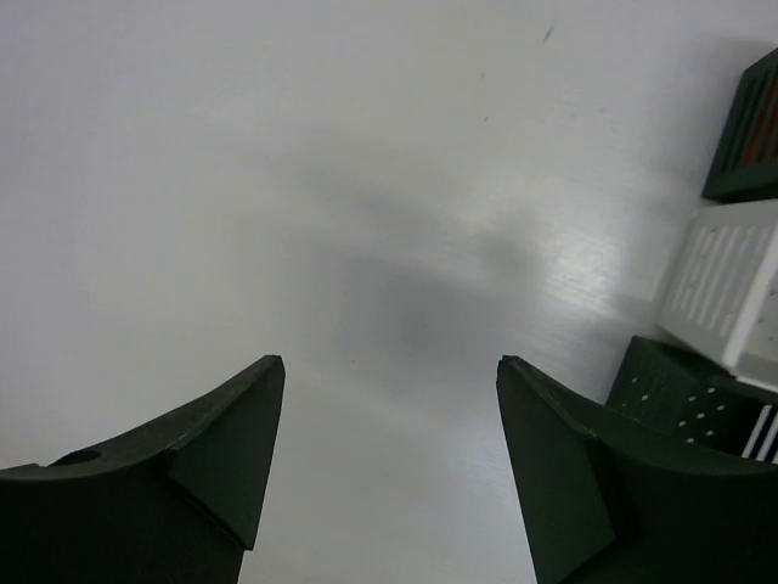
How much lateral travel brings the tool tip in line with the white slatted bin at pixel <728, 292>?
151 millimetres right

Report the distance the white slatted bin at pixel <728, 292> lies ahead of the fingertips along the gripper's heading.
58 millimetres

